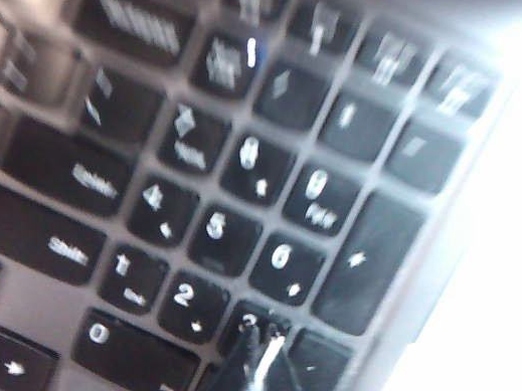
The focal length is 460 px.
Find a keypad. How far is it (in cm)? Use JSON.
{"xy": [166, 205], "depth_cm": 10.1}
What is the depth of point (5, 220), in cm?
10.5
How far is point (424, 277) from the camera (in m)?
0.102
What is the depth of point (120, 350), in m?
0.107
